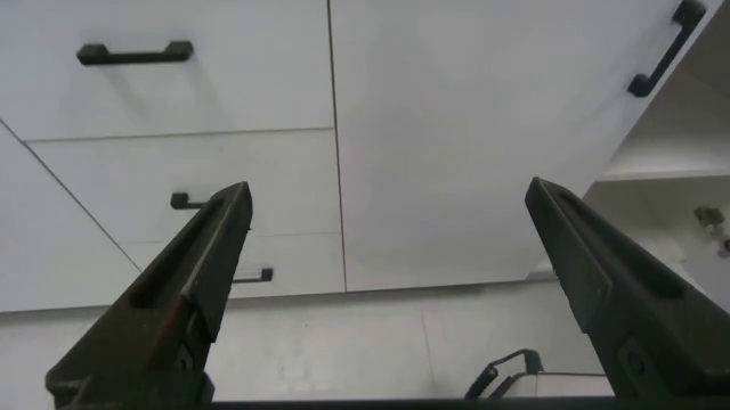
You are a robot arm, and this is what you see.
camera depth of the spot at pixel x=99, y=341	7.0 centimetres.
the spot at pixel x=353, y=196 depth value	54.7 centimetres.
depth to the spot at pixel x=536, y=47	38.5 centimetres.
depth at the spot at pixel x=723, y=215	73.4 centimetres.
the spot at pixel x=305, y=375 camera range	78.9 centimetres.
